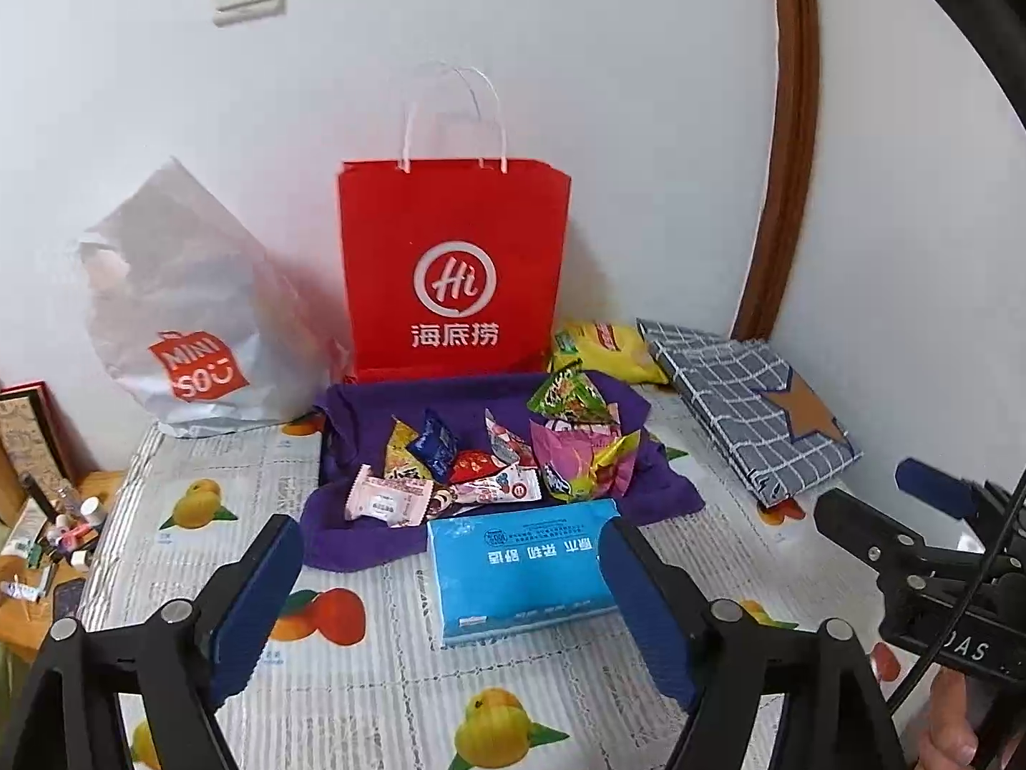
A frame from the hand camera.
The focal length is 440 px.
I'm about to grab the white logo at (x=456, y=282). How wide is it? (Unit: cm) ~8.6 cm
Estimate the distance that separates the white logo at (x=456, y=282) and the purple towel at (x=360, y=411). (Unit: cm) ~18.1 cm
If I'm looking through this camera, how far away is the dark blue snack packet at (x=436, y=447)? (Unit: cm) ~38.3 cm
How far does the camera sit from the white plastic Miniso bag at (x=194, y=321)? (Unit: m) ~0.357 m
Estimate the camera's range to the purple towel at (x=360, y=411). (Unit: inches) ~19.6 in
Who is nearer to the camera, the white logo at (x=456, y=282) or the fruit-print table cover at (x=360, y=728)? The fruit-print table cover
